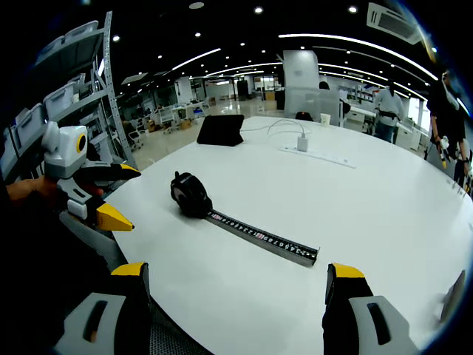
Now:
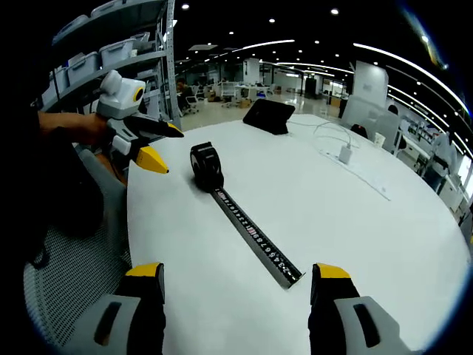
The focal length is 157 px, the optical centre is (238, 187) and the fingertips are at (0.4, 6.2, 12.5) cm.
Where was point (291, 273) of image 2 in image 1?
[309, 253]
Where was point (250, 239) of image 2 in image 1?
[262, 243]
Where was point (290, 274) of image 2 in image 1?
[308, 254]
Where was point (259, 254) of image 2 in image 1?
[275, 250]
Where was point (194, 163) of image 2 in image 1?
[179, 195]
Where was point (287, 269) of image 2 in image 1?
[304, 252]
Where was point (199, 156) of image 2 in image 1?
[183, 187]
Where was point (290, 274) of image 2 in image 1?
[309, 254]
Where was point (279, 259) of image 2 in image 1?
[294, 248]
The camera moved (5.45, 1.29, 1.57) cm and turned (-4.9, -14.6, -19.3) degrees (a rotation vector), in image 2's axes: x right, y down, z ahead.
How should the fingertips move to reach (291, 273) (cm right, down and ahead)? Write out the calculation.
In image 1: (309, 253)
Lens distortion: large, but it mostly cancels out here
Without the rotation = (309, 253) rotated by (4.9, 14.6, 19.3) degrees = (331, 274)
Disparity in x = 331 − 291 = 40 px
Pixels from centre = 331 − 238 = 93 px
Depth = (focal length × move right − pixels from centre × move ahead) ÷ disparity = (157 × 5.45 − 93 × 1.57) ÷ 40 = (855.65 − 146.01) ÷ 40 = 709.64 ÷ 40 = 17.7 cm
Right of the camera ≈ 7.0 cm
Down from the camera ≈ 11.3 cm
Offset = (right, down, depth) − fingertips = (7.0, 11.3, 17.7) − (0.4, 6.2, 12.5) = (6.6, 5.1, 5.2) cm
If I closed now, would that point be between the fingertips? no
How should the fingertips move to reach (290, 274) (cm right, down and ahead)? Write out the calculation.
In image 1: (308, 254)
Lens distortion: large, but it mostly cancels out here
Without the rotation = (308, 254) rotated by (4.9, 14.6, 19.3) degrees = (330, 275)
Disparity in x = 330 − 290 = 40 px
Pixels from centre = 330 − 238 = 92 px
Depth = (focal length × move right − pixels from centre × move ahead) ÷ disparity = (157 × 5.45 − 92 × 1.57) ÷ 40 = (855.65 − 144.44) ÷ 40 = 711.21 ÷ 40 = 17.8 cm
Right of the camera ≈ 6.9 cm
Down from the camera ≈ 11.4 cm
Offset = (right, down, depth) − fingertips = (6.9, 11.4, 17.8) − (0.4, 6.2, 12.5) = (6.5, 5.2, 5.3) cm
If I closed now, would that point be between the fingertips? no
